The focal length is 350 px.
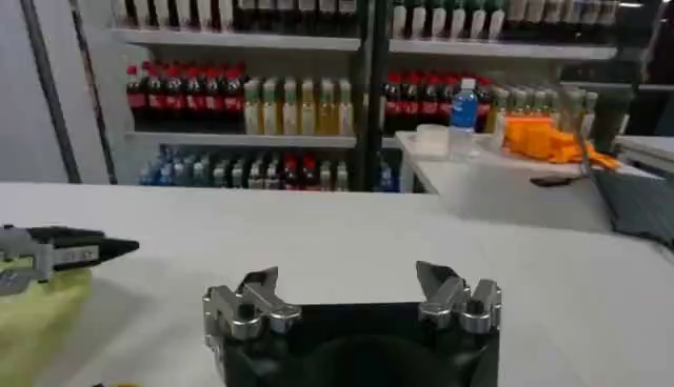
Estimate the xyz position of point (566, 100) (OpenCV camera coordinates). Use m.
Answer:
(0.429, -0.190, 0.658)

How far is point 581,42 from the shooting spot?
1.348m

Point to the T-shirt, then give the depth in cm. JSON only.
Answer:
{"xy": [32, 320], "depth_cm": 32.0}

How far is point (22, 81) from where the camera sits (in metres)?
1.800

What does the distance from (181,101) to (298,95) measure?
1.441 ft

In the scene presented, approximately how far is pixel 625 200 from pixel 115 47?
215.4 cm

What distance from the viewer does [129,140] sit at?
1339mm

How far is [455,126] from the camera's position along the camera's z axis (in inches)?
34.55

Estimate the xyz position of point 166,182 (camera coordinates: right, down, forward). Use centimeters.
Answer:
(-70.2, -7.2, 140.0)

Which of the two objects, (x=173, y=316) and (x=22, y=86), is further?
(x=22, y=86)

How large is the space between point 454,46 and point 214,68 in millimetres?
907

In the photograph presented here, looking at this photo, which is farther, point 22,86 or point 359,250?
point 22,86

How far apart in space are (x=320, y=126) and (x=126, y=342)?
113.2cm

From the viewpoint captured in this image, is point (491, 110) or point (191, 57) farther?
point (191, 57)

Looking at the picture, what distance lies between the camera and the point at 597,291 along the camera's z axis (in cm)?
41.7

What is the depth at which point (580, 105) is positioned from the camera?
1.392 m

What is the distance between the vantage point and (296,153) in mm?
1541

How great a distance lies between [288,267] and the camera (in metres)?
0.444
